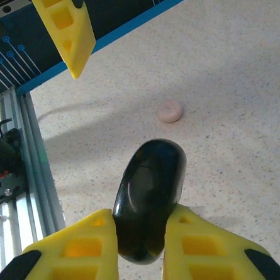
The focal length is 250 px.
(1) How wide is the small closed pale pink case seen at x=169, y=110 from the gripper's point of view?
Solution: approximately 4.8 cm
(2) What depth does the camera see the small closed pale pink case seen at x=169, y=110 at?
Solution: approximately 46.0 cm
